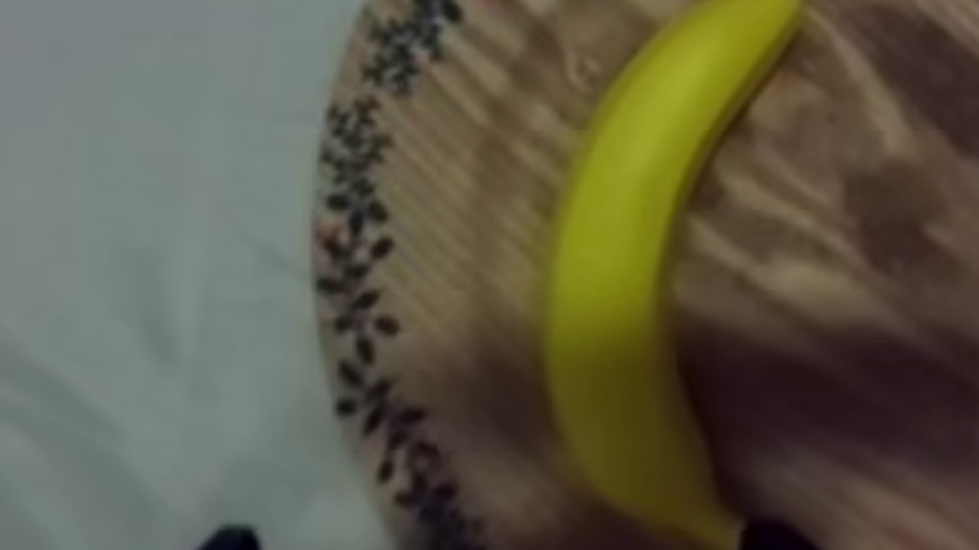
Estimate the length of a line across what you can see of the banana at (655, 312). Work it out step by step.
True size ~ 15.0 cm
Edge pixels: (631, 515), (691, 8)
Apparent size = sqrt((691 - 631)**2 + (515 - 8)**2) = 511 px
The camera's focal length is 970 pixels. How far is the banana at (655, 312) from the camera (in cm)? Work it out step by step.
Depth = focal length * true size / apparent size = 970 * 15.0 / 511 = 28.5 cm
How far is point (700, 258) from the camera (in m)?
0.28
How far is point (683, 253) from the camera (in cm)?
28.4
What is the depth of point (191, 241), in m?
0.37
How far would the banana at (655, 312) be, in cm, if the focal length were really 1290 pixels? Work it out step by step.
Depth = focal length * true size / apparent size = 1290 * 15.0 / 511 = 37.9 cm
